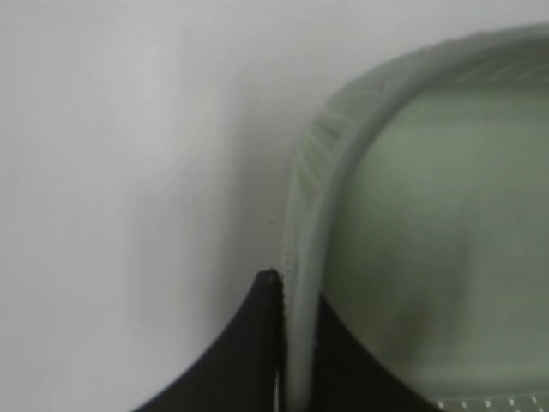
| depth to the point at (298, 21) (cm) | 19.9 |
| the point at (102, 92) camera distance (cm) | 20.2 |
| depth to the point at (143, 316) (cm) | 22.8 |
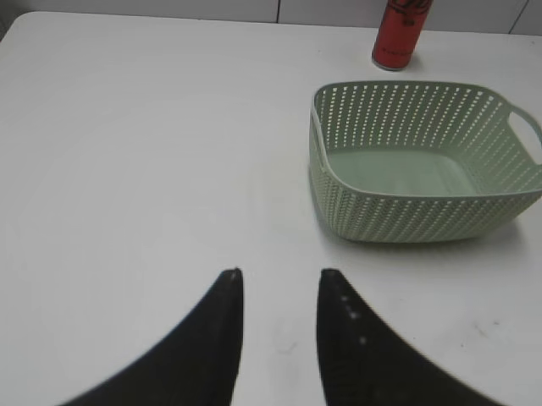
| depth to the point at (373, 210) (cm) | 34.0 |
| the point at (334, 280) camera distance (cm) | 10.7 |
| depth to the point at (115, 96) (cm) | 53.9 |
